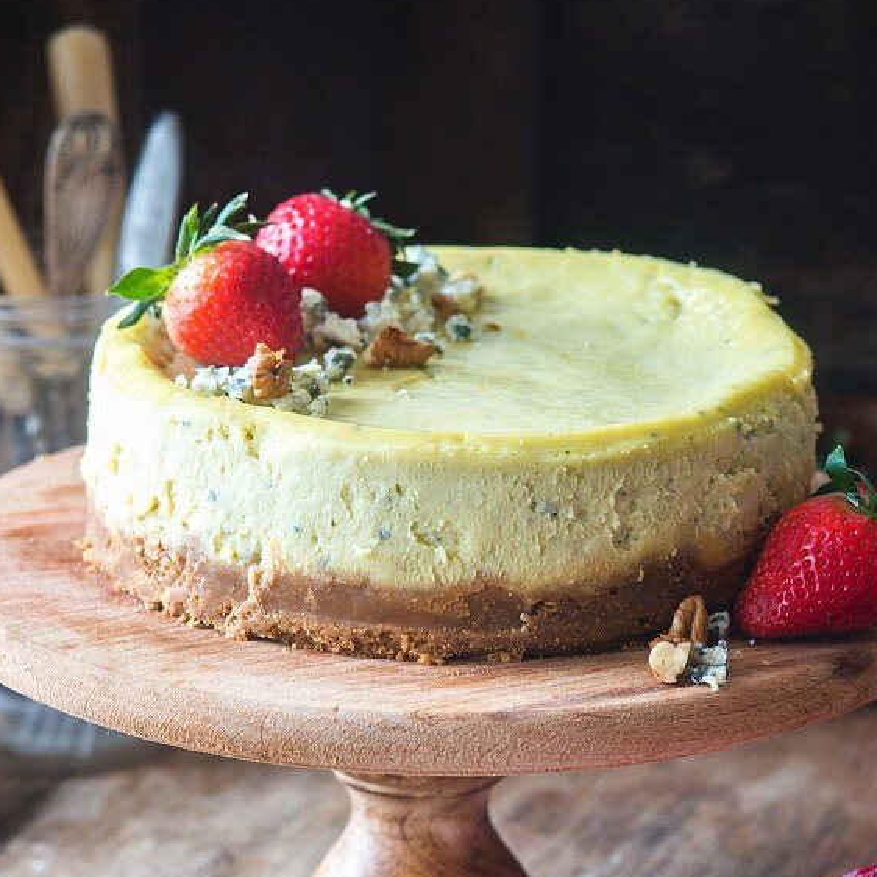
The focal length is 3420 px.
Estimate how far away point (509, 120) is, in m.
1.335
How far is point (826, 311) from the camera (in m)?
1.344
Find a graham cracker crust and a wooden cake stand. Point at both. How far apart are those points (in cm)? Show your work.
Graham cracker crust: pixel (404, 614), depth: about 86.5 cm
Wooden cake stand: pixel (375, 732), depth: about 82.4 cm
Difference in the image plane: about 3.0 cm
Depth difference = 86.5 - 82.4 = 4.1 cm
Distance = sqrt(difference in the image plane^2 + depth difference^2) = sqrt(3.0^2 + 4.1^2) = 5.1 cm
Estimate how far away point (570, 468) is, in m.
0.852
